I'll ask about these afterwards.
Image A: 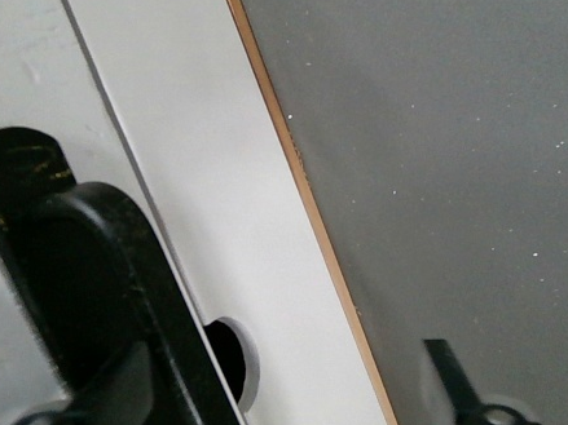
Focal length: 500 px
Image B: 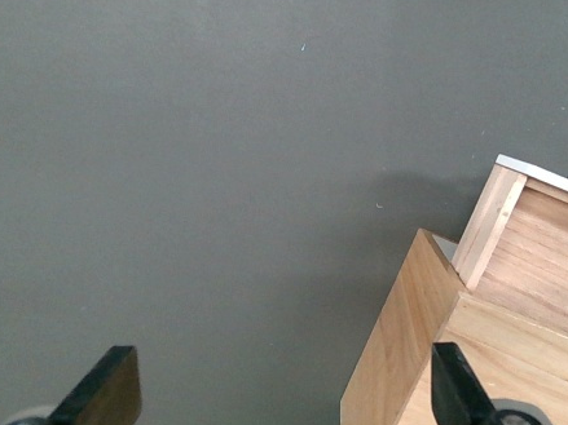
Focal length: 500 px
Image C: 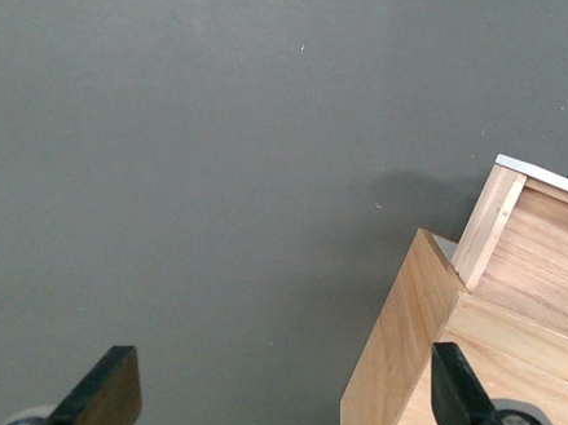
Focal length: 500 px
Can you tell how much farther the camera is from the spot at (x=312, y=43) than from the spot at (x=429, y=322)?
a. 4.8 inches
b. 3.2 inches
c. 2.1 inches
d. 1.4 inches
a.

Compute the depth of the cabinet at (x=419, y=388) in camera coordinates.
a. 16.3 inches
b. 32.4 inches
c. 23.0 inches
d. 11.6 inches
a.

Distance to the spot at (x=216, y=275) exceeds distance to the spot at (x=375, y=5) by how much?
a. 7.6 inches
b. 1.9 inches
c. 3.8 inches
c.

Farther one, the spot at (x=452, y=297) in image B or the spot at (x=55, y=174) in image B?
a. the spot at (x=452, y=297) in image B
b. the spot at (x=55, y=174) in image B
b.

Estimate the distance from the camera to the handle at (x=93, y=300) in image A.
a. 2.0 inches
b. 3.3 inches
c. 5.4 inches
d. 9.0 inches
c.

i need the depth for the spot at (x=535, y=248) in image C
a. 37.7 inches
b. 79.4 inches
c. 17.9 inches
c.

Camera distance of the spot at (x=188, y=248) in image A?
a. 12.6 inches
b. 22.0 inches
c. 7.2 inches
c.

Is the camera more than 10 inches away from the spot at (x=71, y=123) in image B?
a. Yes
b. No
a.

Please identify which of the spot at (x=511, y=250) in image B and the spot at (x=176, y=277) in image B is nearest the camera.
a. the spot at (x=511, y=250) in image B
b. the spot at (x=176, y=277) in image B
a.

